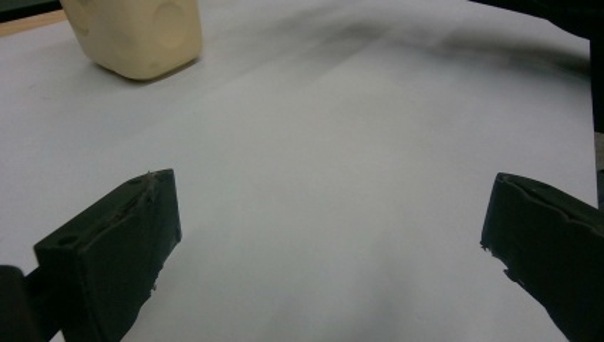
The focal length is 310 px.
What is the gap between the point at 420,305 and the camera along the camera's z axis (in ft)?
0.475

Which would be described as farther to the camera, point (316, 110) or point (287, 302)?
point (316, 110)

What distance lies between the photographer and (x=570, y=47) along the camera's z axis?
1.265ft

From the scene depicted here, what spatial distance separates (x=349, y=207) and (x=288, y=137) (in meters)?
0.072

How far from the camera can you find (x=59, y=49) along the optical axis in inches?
11.43

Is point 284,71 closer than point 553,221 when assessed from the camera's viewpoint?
No

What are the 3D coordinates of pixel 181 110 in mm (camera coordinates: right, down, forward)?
(-93, -47, 237)

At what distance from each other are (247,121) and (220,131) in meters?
0.022

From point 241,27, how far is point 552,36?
0.408 metres

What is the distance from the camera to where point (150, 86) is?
0.843 ft

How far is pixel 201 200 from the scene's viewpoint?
0.178m

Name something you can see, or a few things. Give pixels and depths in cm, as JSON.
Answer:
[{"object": "cup", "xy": [134, 34], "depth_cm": 22.8}]

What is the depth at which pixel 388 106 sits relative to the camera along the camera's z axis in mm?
263

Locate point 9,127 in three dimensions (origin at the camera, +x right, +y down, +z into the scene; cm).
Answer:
(-20.0, -3.0, 20.9)

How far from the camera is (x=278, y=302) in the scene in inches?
5.54

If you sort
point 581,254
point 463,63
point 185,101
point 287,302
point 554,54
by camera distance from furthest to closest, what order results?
1. point 554,54
2. point 463,63
3. point 185,101
4. point 287,302
5. point 581,254

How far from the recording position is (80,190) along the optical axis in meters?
0.177

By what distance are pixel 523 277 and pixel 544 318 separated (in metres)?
0.102
